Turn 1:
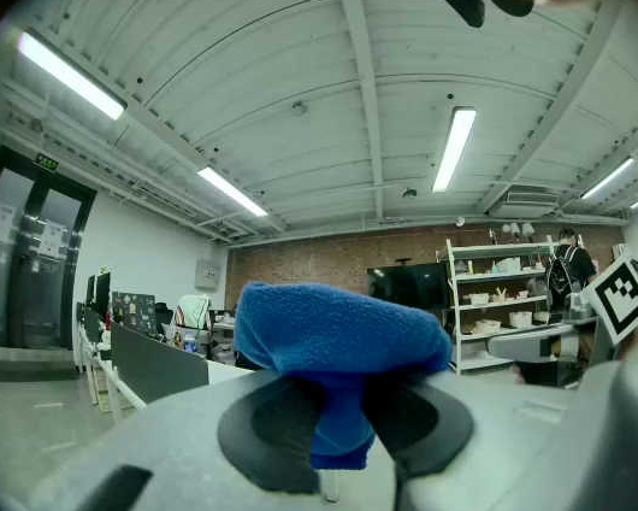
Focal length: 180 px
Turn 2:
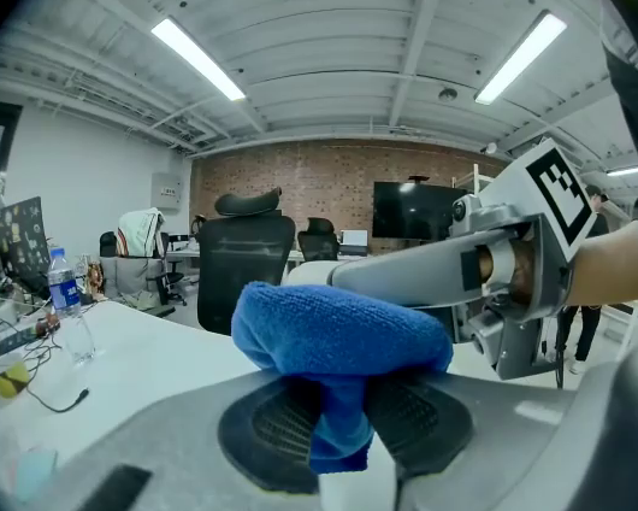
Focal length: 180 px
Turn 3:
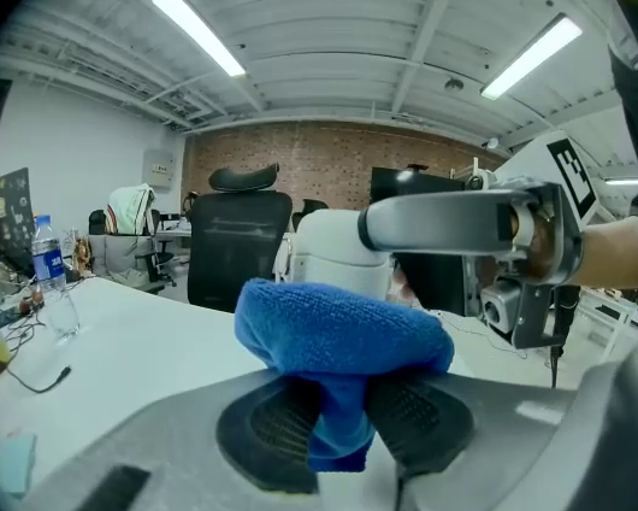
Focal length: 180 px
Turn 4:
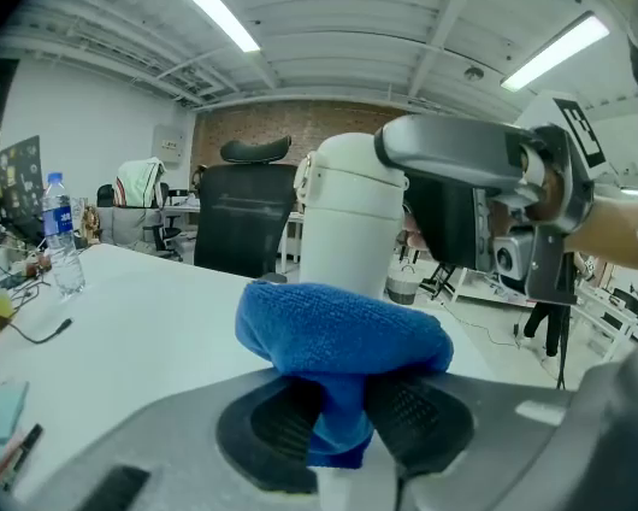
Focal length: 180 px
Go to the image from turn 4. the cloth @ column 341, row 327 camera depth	0.07 meters
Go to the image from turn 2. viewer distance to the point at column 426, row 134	2.30 meters
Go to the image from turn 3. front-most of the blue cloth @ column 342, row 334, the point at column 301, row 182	The blue cloth @ column 342, row 334
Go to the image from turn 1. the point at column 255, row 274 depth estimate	3.99 meters
